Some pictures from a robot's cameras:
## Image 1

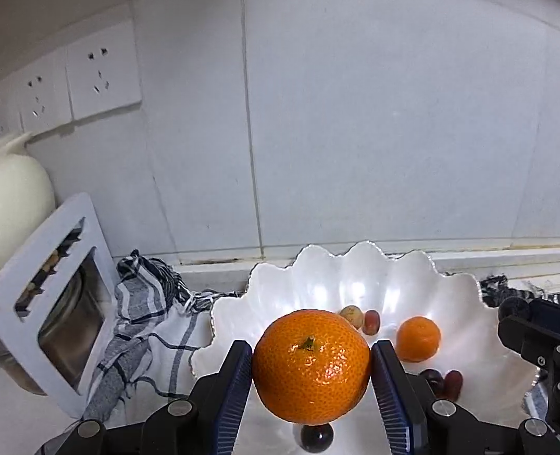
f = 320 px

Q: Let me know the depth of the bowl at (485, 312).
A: roughly 26.3 cm
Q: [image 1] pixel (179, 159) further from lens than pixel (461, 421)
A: yes
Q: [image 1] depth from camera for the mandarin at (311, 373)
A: roughly 9.9 cm
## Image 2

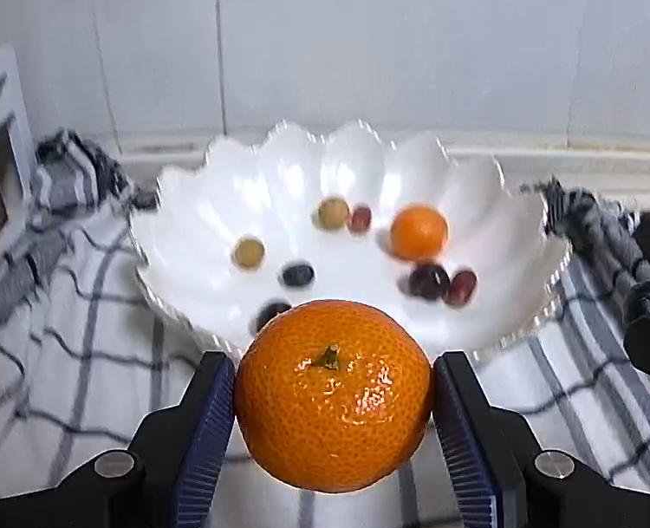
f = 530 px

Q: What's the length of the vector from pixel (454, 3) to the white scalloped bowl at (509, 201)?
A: roughly 18.4 cm
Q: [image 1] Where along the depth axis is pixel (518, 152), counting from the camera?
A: roughly 30.5 cm
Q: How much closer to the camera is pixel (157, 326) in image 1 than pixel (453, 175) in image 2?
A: 10.5 cm
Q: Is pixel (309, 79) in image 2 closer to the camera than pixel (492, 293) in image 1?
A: no
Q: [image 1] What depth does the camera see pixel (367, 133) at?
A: roughly 31.0 cm
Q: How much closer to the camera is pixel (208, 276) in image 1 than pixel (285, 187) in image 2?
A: 6.7 cm
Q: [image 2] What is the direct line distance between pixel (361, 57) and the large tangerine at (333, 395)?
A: roughly 39.8 cm
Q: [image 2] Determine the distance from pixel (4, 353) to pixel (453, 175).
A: roughly 37.5 cm
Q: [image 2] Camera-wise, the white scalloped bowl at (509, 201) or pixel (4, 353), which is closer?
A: pixel (4, 353)
